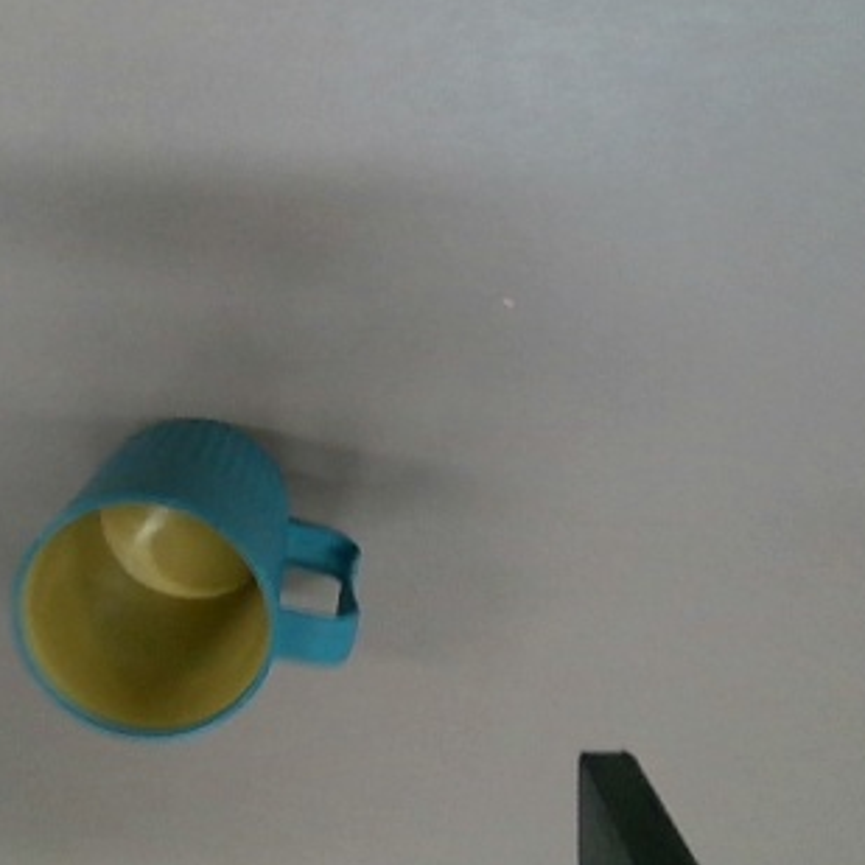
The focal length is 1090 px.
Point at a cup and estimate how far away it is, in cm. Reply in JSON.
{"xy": [152, 625], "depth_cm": 40.5}
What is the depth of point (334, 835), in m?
0.459
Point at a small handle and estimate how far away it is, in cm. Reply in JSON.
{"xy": [309, 639], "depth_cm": 36.3}
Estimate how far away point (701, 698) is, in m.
0.434
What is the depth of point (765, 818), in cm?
44.6
